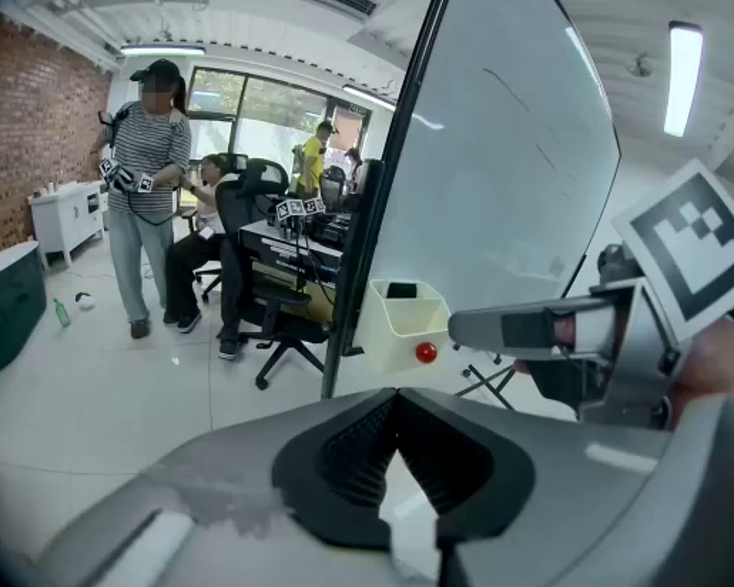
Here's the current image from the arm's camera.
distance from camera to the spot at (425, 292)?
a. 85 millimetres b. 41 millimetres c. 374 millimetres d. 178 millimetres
c. 374 millimetres
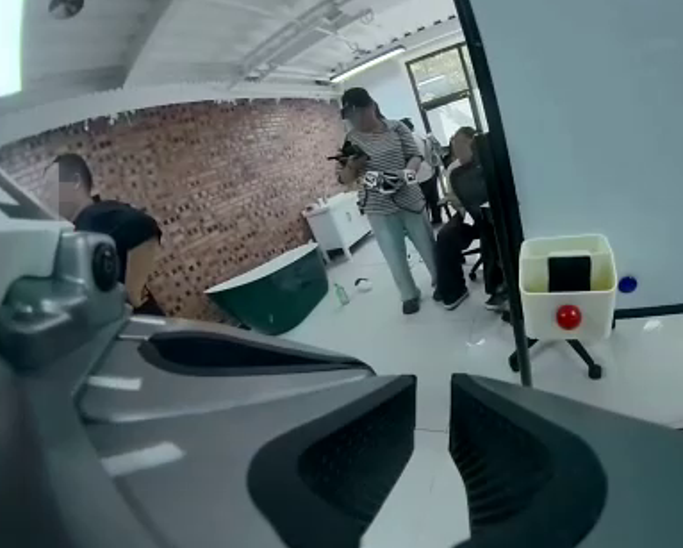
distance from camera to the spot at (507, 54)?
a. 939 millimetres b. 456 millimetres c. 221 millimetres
c. 221 millimetres
